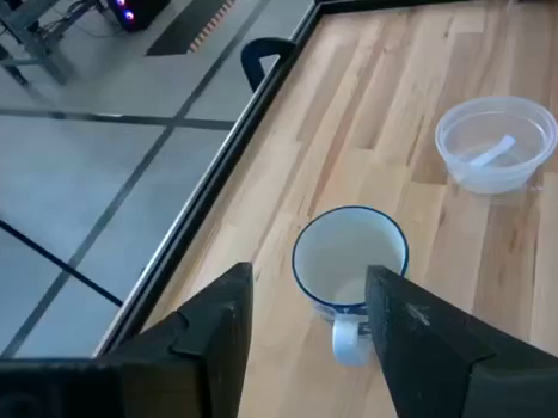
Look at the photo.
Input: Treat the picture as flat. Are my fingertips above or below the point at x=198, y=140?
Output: below
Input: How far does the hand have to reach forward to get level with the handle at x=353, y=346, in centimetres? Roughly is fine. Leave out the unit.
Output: 13
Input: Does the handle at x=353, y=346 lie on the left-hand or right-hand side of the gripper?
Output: right
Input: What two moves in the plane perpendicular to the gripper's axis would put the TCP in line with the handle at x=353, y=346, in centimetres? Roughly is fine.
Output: 4 right, then 12 down
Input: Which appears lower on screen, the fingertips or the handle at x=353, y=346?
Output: the handle at x=353, y=346
